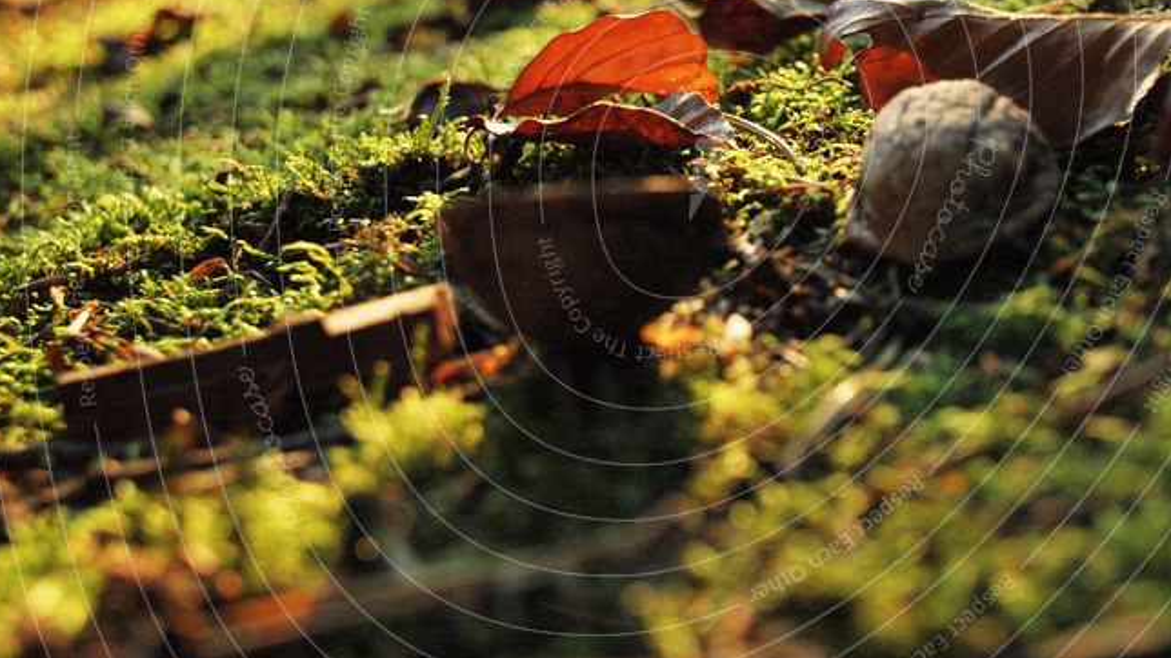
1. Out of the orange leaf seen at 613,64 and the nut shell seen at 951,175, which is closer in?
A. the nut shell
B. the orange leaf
A
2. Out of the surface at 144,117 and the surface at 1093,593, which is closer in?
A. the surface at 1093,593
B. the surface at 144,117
A
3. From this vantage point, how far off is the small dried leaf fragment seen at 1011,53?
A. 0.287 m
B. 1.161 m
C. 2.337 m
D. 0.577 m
A
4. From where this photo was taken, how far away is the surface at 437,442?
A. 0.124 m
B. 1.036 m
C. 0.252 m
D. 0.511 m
C
